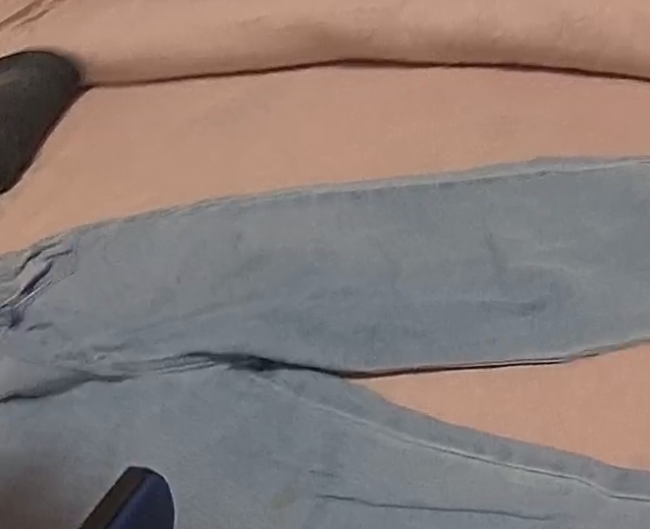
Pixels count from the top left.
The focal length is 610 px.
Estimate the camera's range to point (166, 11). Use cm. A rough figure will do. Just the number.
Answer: 64
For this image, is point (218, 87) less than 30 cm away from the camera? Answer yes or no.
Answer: no
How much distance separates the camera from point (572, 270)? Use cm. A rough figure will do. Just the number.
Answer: 36
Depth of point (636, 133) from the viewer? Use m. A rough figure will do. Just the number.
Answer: 0.45
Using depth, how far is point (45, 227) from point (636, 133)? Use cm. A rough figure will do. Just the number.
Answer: 53
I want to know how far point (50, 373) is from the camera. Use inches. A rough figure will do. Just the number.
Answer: 15
